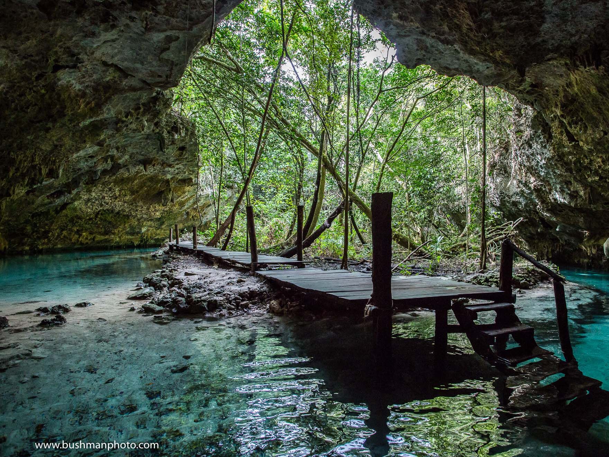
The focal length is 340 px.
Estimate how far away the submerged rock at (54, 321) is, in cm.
467.6
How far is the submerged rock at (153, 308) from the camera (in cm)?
556.6
